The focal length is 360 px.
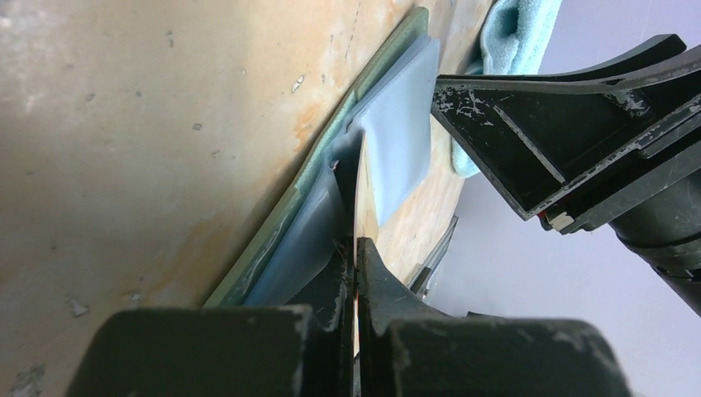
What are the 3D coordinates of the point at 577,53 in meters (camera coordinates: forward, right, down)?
(0.560, 0.350, -0.230)

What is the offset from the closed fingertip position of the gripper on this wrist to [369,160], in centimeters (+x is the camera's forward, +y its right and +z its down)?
(0.6, 0.6, -3.6)

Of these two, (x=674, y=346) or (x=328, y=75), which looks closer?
(x=328, y=75)

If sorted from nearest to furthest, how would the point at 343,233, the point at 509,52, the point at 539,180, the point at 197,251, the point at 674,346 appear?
1. the point at 197,251
2. the point at 343,233
3. the point at 539,180
4. the point at 509,52
5. the point at 674,346

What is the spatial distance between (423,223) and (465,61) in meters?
0.167

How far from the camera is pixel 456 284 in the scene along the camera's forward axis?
2.465ft

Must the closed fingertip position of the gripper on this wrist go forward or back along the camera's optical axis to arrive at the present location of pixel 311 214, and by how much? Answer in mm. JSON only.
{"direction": "back", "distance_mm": 29}

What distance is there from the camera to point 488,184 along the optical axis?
0.670 m

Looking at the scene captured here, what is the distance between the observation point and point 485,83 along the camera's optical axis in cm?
16.8

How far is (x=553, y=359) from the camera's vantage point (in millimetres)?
32

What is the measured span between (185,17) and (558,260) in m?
0.721

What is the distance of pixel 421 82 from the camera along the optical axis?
16.4 cm

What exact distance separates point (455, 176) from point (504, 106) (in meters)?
0.308

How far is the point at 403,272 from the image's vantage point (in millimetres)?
374

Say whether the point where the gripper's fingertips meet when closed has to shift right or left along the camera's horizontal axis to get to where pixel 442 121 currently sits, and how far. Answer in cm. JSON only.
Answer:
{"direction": "right", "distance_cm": 4.4}

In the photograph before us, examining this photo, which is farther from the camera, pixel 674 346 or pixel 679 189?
pixel 674 346

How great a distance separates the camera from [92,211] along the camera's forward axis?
6.1 centimetres

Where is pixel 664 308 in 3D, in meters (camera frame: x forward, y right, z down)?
(0.588, 0.513, 0.182)

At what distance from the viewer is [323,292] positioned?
91 mm

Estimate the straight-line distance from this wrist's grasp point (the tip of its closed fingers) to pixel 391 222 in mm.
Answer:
107

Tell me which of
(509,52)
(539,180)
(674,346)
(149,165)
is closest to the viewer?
(149,165)

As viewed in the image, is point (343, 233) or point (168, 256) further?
point (343, 233)

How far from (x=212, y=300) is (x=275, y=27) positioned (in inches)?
2.83

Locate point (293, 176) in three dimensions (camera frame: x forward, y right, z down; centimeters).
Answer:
(11.5, -2.0, -0.7)

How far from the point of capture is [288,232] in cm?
11.5

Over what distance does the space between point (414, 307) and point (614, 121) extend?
134 millimetres
